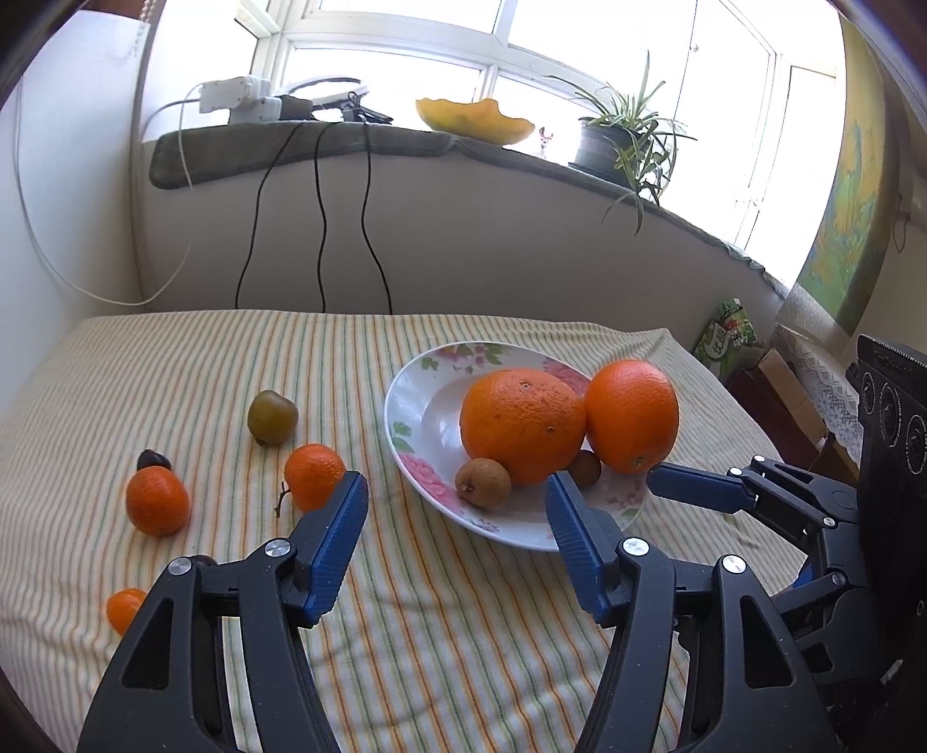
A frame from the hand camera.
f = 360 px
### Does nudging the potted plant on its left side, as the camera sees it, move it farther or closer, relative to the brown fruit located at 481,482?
farther

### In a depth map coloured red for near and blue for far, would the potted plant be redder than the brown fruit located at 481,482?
no

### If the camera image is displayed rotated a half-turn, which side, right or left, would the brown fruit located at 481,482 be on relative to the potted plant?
right

